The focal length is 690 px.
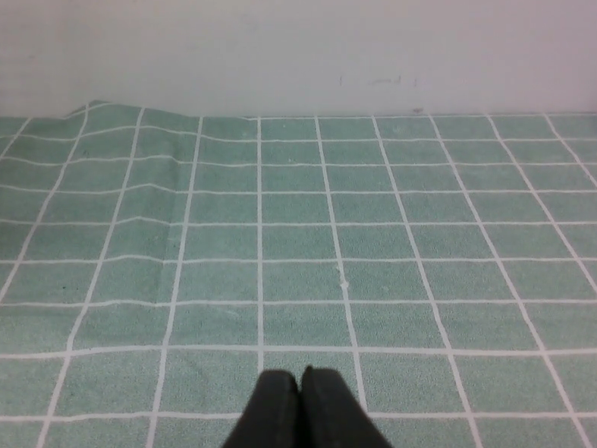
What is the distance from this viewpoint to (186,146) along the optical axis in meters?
0.56

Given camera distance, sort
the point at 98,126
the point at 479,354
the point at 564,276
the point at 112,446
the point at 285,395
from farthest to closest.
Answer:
the point at 98,126, the point at 564,276, the point at 479,354, the point at 112,446, the point at 285,395

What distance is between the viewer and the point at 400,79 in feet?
1.95

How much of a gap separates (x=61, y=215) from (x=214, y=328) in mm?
159

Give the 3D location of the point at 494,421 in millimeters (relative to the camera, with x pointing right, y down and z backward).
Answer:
(93, 94, -327)

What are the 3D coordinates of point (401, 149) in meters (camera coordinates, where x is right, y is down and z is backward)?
(0.083, -0.060, -0.559)

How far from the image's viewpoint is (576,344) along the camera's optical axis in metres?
0.38

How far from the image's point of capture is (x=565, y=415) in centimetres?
33.3

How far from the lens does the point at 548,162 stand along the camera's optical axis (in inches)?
21.48

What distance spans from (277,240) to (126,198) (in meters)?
0.12

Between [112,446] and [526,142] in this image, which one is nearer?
[112,446]

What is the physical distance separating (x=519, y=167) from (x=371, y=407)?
11.05 inches

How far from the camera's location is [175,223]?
46.1 centimetres

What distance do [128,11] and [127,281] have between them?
24.6 centimetres

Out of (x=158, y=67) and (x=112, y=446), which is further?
(x=158, y=67)

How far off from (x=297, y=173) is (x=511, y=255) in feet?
0.55

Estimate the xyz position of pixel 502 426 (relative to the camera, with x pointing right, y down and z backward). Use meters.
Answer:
(0.096, 0.095, -0.326)

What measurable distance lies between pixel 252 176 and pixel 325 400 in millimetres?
425

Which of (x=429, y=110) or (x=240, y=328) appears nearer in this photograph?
(x=240, y=328)

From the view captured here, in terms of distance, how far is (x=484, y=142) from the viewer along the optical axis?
22.55 inches

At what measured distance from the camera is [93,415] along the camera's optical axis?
1.060 ft

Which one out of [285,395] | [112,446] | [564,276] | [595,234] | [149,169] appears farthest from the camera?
[149,169]

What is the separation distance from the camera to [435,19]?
0.57m
